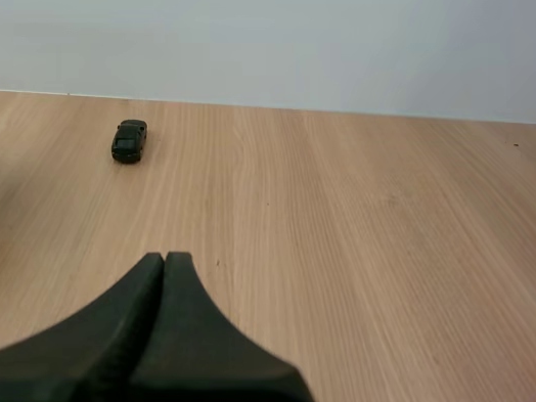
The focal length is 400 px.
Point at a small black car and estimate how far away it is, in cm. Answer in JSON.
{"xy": [129, 140], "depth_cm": 37.6}
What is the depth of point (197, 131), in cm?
43.4
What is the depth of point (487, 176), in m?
0.39
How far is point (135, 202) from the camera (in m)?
0.33
